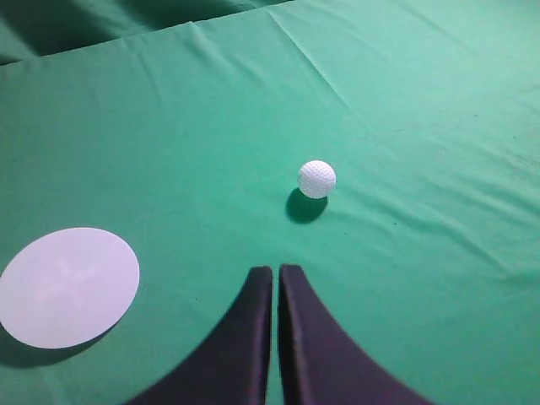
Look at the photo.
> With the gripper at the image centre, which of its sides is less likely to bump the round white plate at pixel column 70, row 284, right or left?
right
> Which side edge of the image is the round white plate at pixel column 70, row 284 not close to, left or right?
right
